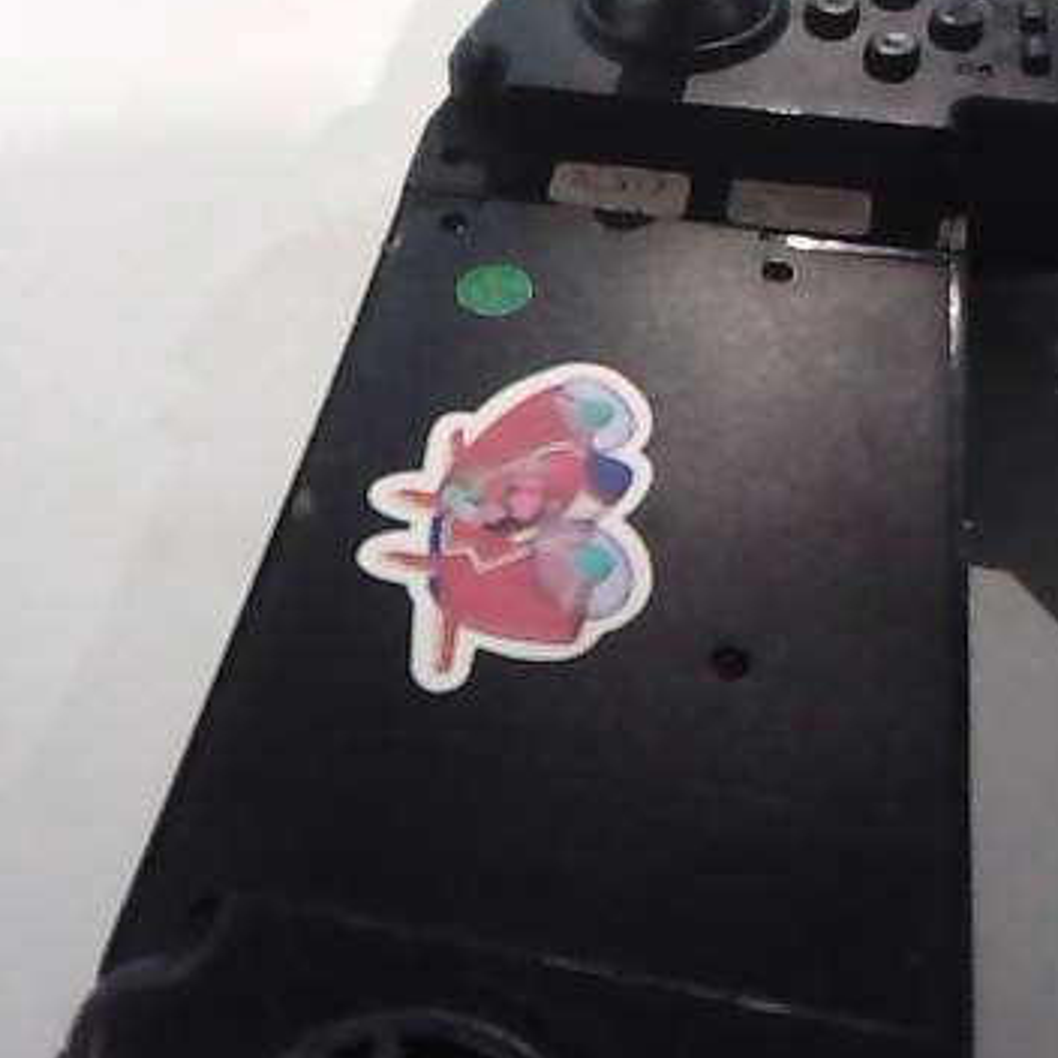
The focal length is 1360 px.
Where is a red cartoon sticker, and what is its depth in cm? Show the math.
Position in the image: (518, 560)
Edge pixels: (402, 585), (650, 471)
Size in the image = √((650 - 402)² + (585 - 471)²) = 273 px
Physical size ≈ 3.5 cm
Depth = focal length × physical size / size in the image = 1360 × 3.5 / 273 = 17.4 cm
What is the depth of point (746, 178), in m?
0.203
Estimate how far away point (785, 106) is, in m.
0.198
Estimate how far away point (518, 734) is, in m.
0.146
